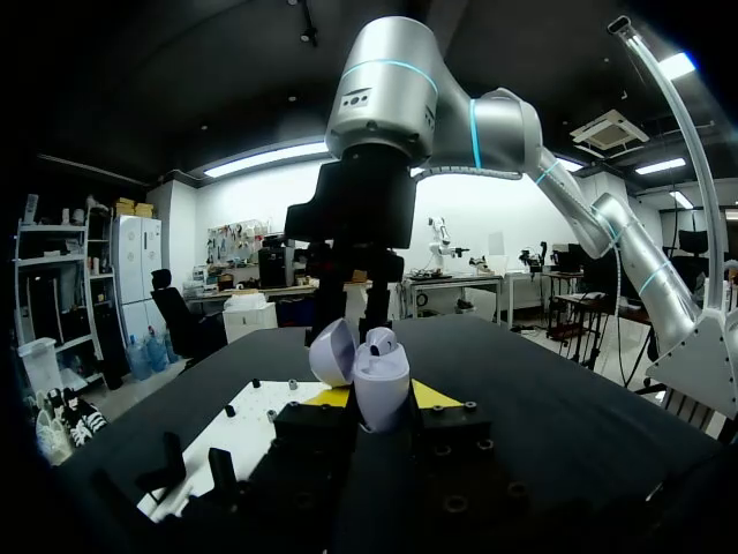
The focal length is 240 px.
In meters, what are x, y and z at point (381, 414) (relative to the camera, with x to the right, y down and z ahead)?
(-0.002, 0.056, 0.100)

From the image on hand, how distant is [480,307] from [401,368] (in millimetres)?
3240

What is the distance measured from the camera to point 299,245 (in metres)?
2.953

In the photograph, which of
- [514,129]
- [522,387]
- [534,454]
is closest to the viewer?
[534,454]

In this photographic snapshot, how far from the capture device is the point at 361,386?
9.9 centimetres

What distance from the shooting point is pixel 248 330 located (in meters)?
1.951

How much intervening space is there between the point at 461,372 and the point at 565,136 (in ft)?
14.572

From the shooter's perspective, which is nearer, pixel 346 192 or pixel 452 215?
pixel 346 192

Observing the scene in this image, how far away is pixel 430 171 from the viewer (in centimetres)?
22.3

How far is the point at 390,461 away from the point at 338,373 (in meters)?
0.134

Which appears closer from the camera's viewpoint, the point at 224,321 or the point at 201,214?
the point at 224,321

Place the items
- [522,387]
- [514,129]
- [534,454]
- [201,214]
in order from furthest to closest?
[201,214], [522,387], [514,129], [534,454]

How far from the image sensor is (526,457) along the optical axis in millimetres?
149

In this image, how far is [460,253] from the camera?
8.394ft

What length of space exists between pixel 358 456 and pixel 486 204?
3.516 m

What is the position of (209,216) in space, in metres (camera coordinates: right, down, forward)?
(-2.789, -1.176, 2.970)

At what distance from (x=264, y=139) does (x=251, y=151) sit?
26.5 centimetres

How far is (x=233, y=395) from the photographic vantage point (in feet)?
0.921

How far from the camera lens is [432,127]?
17.5 cm

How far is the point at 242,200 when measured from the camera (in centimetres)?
298.1

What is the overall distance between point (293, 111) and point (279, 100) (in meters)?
0.280

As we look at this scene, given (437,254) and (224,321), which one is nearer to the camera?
(224,321)

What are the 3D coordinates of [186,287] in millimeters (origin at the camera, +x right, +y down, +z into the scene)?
(-2765, -41, 2533)
